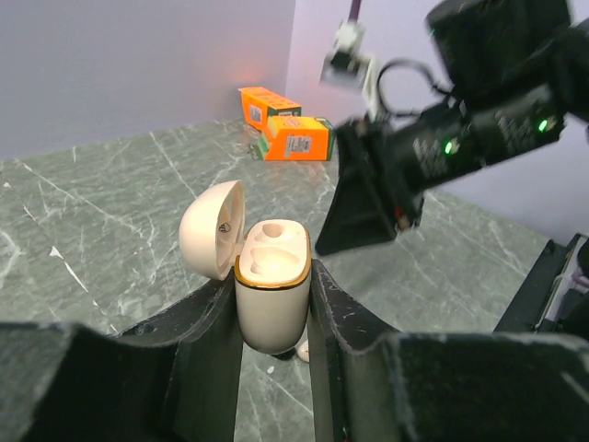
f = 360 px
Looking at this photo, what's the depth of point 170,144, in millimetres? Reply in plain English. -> The distance between the lens and point 170,144 is 713 mm.
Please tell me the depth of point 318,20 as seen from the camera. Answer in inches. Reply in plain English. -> Point 318,20 appears at a camera distance of 31.8 in.
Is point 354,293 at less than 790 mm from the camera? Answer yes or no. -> Yes
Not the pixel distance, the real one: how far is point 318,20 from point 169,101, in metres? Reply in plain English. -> distance from point 318,20 to point 169,101 is roughly 0.380 m
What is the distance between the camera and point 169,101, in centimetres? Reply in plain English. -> Point 169,101 lies at roughly 75.3 cm from the camera.
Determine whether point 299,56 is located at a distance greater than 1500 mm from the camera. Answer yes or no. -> No
